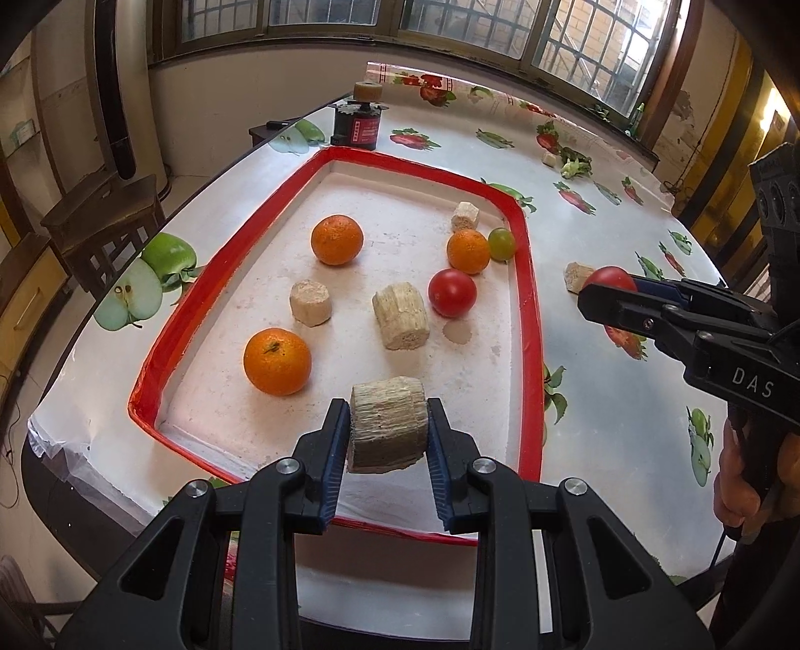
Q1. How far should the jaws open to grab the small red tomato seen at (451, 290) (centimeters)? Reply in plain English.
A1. The true width of the small red tomato seen at (451, 290) is 3.1 cm.

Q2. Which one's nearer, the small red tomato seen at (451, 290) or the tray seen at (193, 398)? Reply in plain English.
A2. Looking at the small red tomato seen at (451, 290) and the tray seen at (193, 398), what sits nearer the lens is the tray.

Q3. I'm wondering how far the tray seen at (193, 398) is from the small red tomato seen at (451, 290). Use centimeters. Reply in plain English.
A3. Straight-line distance, the small red tomato seen at (451, 290) to the tray seen at (193, 398): 16.5 cm.

